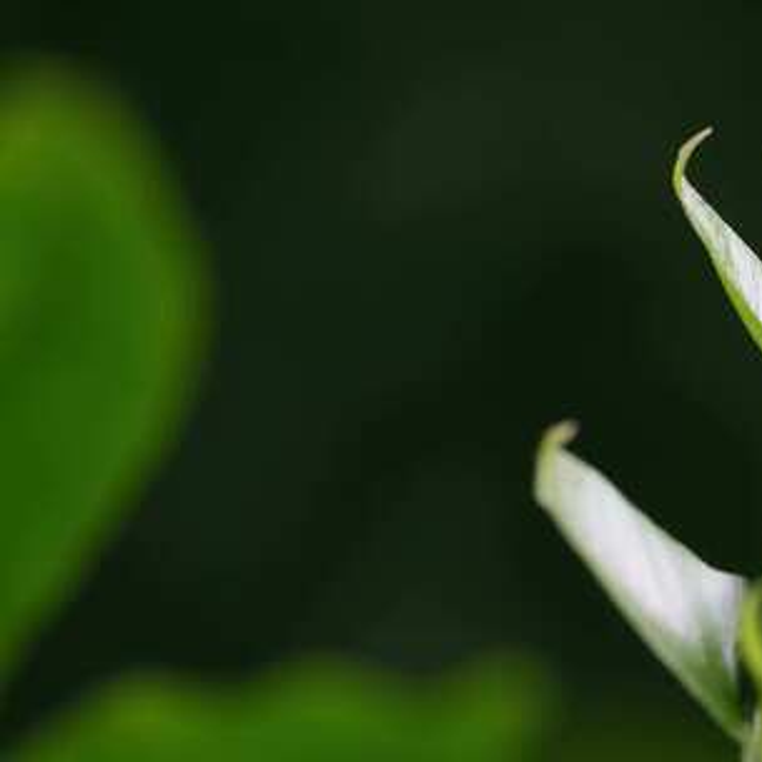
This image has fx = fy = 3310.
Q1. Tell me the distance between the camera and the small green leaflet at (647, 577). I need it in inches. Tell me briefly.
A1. 5.8 in or so.

